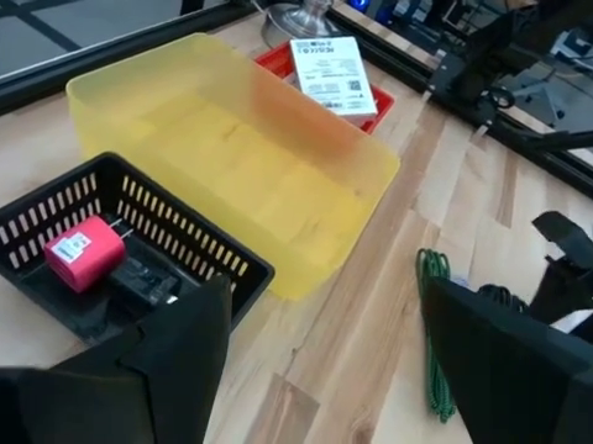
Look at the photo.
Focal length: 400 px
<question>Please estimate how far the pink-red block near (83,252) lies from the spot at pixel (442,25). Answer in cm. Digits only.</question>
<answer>313.1</answer>
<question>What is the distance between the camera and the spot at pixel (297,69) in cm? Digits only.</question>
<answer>47.4</answer>
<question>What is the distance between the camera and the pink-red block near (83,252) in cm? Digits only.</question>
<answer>26.0</answer>
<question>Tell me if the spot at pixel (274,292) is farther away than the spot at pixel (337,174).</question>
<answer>No.</answer>
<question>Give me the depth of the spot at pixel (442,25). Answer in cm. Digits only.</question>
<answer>280.4</answer>
